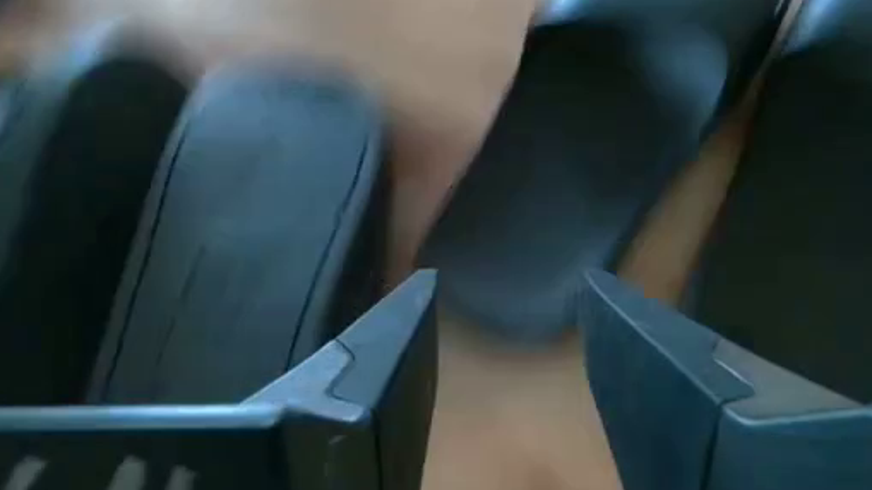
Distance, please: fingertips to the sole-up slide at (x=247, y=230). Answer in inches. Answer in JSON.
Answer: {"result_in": 6.1}
